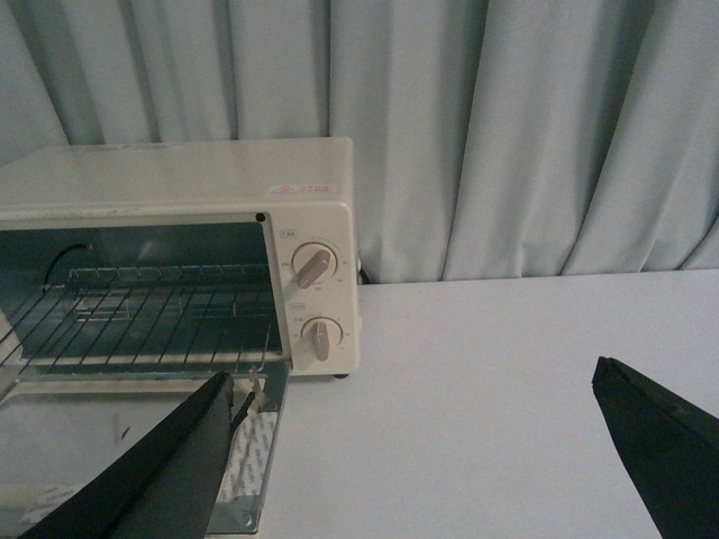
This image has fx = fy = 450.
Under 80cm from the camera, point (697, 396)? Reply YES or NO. YES
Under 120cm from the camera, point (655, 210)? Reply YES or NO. YES
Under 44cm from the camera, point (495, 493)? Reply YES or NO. YES
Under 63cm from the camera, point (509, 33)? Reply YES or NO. YES
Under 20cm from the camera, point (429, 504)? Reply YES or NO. NO
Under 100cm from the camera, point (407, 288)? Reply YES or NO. YES
